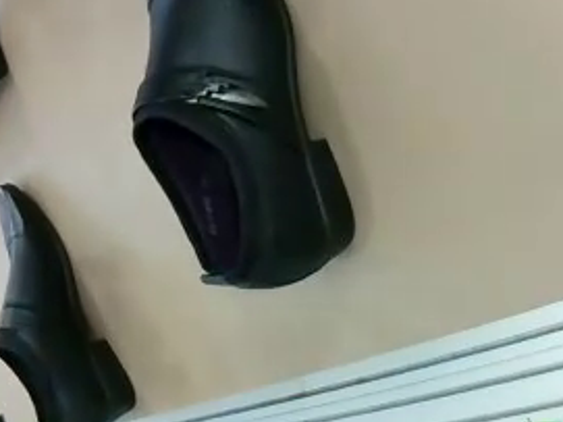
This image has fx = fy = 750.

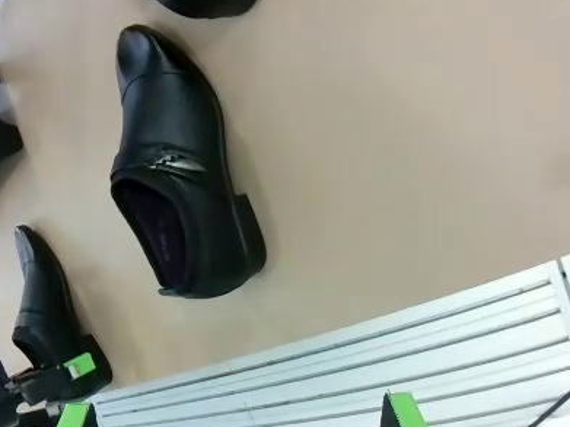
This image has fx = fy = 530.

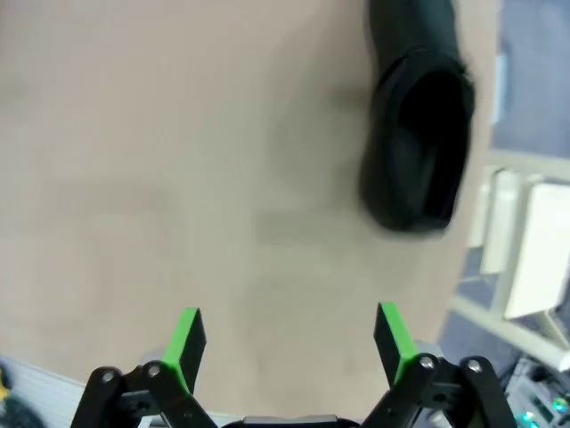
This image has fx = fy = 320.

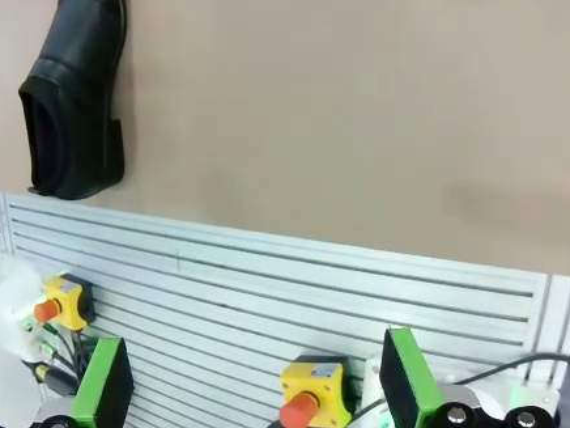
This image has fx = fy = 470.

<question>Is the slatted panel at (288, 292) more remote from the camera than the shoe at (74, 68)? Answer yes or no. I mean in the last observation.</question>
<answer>Yes.</answer>
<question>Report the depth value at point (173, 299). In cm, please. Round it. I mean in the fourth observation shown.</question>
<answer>71 centimetres.</answer>
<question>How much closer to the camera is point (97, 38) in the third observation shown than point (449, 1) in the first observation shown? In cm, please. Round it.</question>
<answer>15 centimetres.</answer>
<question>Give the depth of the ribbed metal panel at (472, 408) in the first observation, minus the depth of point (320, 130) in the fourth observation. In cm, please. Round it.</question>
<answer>24 centimetres.</answer>
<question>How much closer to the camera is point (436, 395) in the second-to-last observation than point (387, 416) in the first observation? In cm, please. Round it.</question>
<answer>60 centimetres.</answer>
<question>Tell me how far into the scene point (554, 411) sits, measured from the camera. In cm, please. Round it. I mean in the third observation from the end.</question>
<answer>46 centimetres.</answer>
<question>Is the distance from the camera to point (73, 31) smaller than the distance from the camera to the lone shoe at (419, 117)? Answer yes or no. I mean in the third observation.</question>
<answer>No.</answer>
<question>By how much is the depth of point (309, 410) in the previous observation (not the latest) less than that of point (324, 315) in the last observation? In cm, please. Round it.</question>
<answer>23 centimetres.</answer>
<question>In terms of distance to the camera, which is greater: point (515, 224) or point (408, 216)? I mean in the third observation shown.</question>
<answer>Point (515, 224).</answer>
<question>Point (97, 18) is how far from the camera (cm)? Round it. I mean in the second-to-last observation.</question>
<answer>24 centimetres.</answer>
